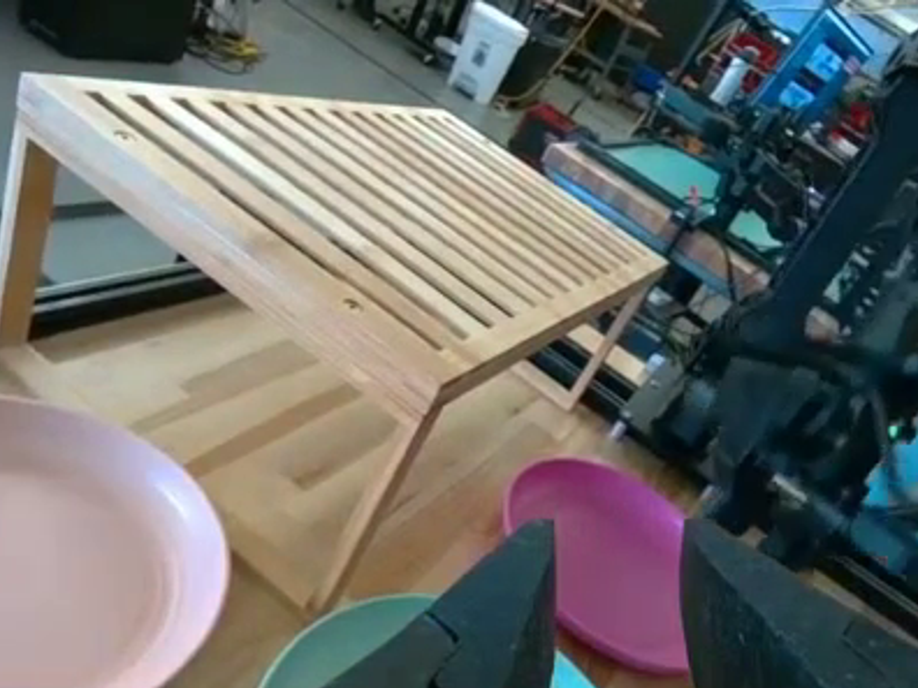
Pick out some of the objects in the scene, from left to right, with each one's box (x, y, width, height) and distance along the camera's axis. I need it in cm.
white bin: [447, 2, 82, 102]; 499.0 cm
pink plate: [503, 459, 185, 215]; 59.8 cm

